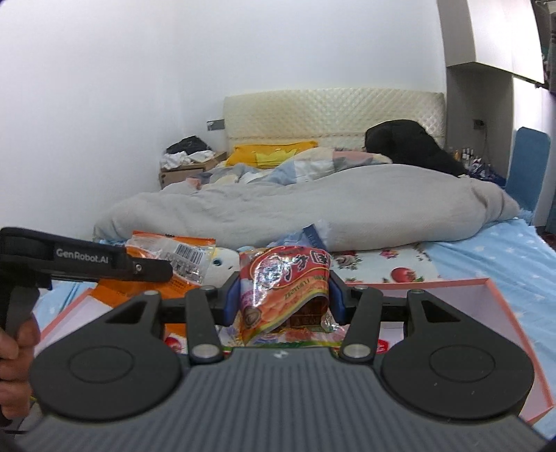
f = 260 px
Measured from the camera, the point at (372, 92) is 5.6 feet away.
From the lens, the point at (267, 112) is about 6.3 feet away.
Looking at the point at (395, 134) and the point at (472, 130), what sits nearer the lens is the point at (395, 134).
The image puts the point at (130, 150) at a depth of 5.0 feet.
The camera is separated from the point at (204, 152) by 6.6 feet.
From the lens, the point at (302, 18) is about 5.4 feet away.
